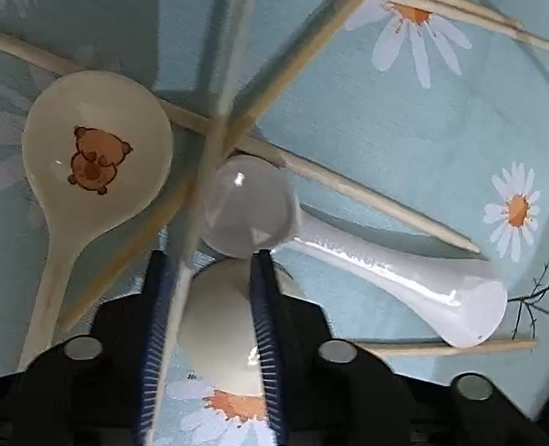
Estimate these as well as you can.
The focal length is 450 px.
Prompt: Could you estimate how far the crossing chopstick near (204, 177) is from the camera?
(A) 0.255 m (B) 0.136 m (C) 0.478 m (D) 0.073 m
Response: (B) 0.136 m

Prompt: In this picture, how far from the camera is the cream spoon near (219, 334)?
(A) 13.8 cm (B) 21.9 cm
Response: (A) 13.8 cm

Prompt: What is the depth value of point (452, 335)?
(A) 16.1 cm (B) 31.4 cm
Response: (A) 16.1 cm

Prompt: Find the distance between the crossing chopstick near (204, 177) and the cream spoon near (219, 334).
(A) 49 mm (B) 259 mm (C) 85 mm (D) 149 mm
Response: (A) 49 mm

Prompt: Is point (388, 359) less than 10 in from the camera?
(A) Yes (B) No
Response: (A) Yes

